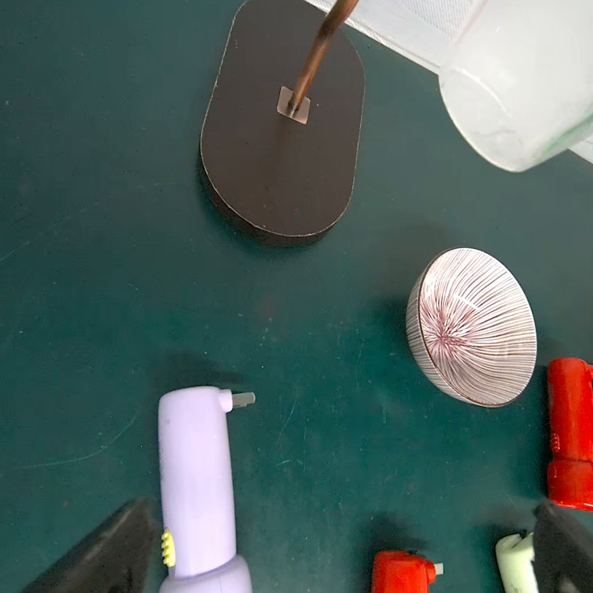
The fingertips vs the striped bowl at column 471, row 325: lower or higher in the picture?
lower
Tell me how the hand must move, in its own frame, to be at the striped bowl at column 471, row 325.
right: 4.3 inches, down: 2.9 inches and forward: 9.0 inches
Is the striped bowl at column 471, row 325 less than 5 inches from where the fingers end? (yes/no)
no
